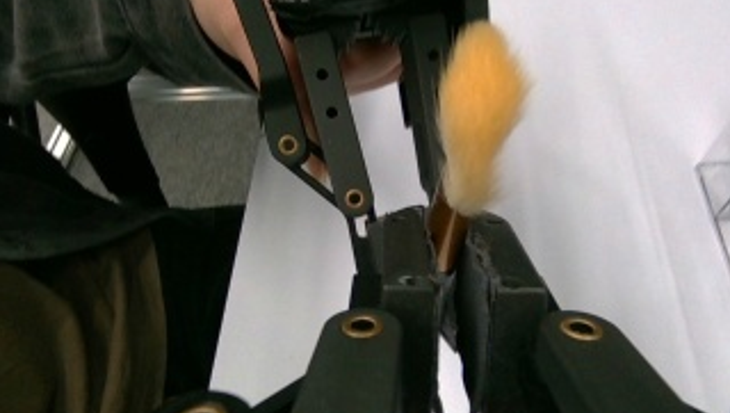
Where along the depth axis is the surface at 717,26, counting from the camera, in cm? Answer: Looks like 36.2 centimetres.
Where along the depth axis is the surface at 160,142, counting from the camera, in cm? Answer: Looks like 120.6 centimetres.
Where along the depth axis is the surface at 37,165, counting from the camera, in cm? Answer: Looks like 41.5 centimetres.
